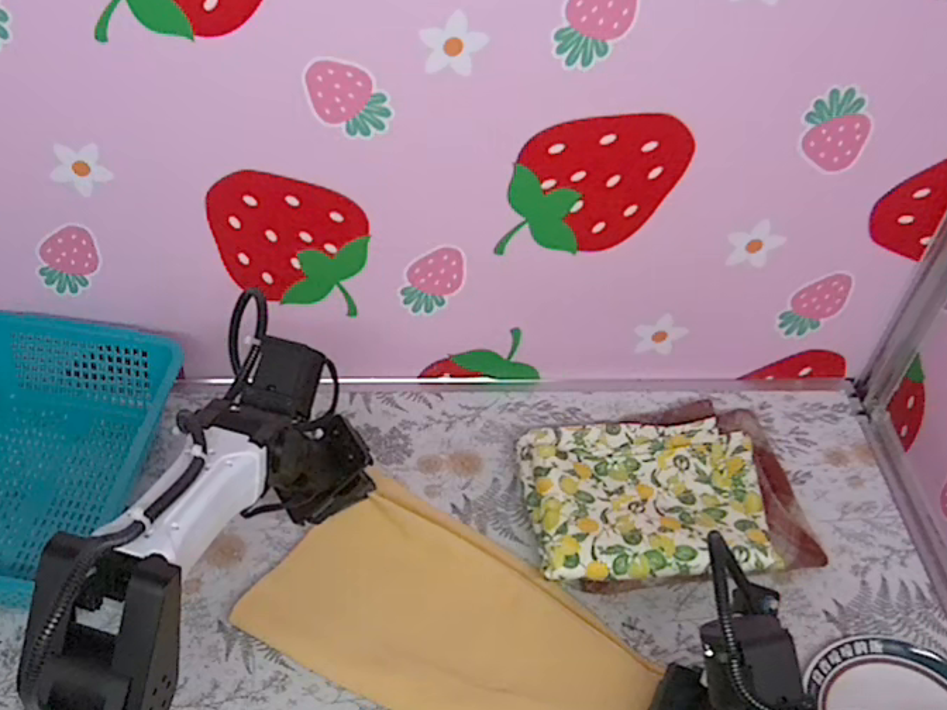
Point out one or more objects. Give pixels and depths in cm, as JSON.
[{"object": "red plaid skirt", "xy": [795, 543], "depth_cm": 107.4}]
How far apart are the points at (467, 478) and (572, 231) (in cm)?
29.3
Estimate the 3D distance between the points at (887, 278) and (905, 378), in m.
0.141
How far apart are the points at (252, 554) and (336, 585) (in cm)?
11.2
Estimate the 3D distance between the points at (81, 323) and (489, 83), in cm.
53.0
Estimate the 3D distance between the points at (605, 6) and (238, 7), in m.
0.332
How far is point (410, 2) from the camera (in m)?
0.932
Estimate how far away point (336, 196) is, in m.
1.080
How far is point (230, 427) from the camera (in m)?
0.827
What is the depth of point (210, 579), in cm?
107.3
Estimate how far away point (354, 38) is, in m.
0.956
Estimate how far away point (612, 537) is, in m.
1.028
